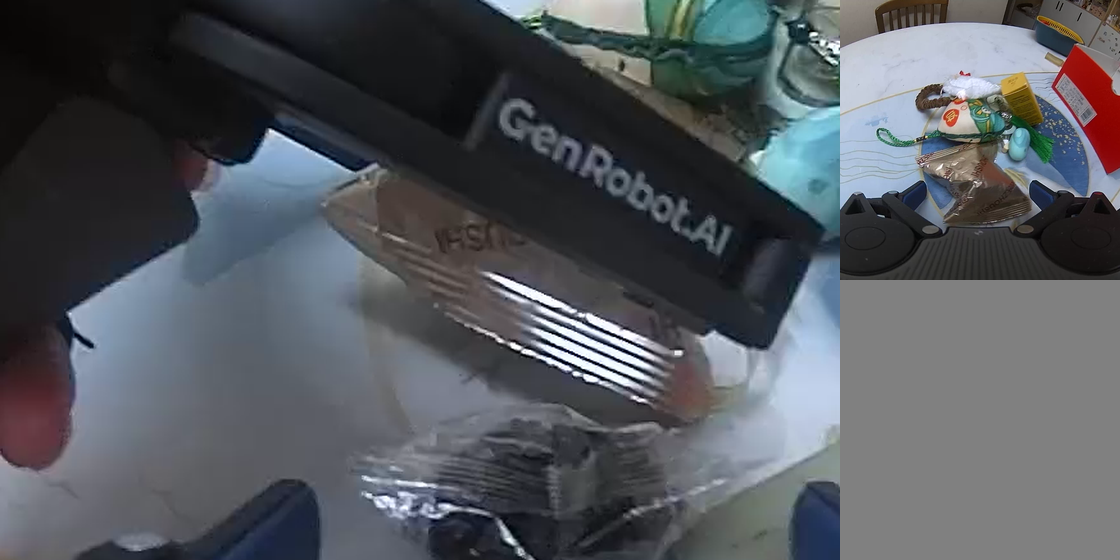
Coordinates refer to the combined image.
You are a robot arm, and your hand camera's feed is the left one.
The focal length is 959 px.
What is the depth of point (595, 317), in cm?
20.4
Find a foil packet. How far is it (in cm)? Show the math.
Pixel: (544, 325)
Edge pixels: (331, 194), (716, 398)
Span in the image = √((716 - 331)² + (398 - 194)²) = 436 px
Physical span ≈ 9.8 cm
Depth = focal length × physical span / span in the image = 959 × 9.8 / 436 = 21.6 cm
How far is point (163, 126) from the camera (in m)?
0.12
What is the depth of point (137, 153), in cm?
12.3
